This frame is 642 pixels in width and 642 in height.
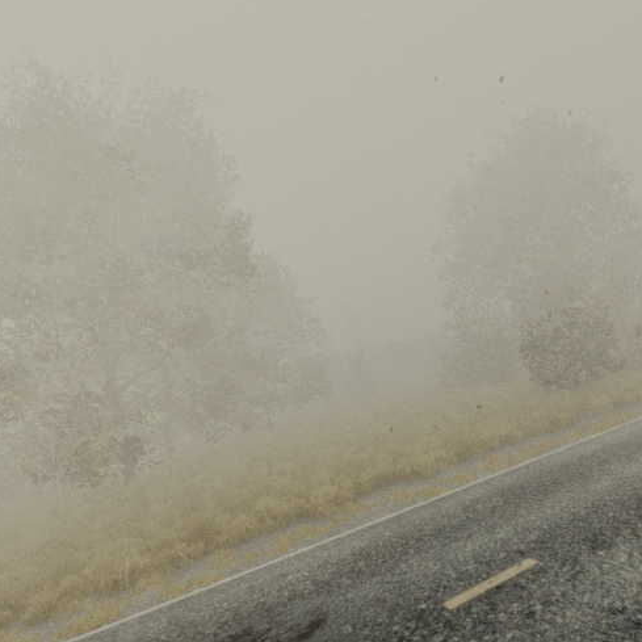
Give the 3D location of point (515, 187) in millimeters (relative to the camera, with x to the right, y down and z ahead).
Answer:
(13471, -9210, 27944)

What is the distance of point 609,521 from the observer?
608 centimetres

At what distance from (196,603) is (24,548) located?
8.50 m

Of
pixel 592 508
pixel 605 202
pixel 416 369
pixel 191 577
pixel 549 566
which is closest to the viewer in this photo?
pixel 549 566

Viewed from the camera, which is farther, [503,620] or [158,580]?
[158,580]

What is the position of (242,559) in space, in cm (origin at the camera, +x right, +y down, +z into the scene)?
(-153, 478, 858)

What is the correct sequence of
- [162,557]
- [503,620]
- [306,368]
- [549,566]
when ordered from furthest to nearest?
[306,368] → [162,557] → [549,566] → [503,620]

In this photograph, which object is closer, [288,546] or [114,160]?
[288,546]

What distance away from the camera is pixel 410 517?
8331 millimetres

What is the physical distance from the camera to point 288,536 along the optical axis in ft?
30.5

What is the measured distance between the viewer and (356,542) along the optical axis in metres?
7.72

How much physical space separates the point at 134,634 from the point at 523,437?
11.7m

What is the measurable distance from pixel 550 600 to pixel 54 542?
1260 cm

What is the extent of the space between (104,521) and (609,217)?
30.0 metres

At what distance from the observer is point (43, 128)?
1555 centimetres

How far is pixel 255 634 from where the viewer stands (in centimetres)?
548

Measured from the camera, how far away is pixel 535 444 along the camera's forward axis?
40.3ft

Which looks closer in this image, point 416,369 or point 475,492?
point 475,492

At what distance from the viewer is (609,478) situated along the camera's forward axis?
7.72 metres

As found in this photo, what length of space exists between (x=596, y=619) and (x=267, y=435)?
23.1m

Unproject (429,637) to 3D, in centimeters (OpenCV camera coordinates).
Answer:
(122, 349, 457)

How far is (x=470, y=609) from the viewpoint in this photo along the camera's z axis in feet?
16.0

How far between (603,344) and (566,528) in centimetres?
1758
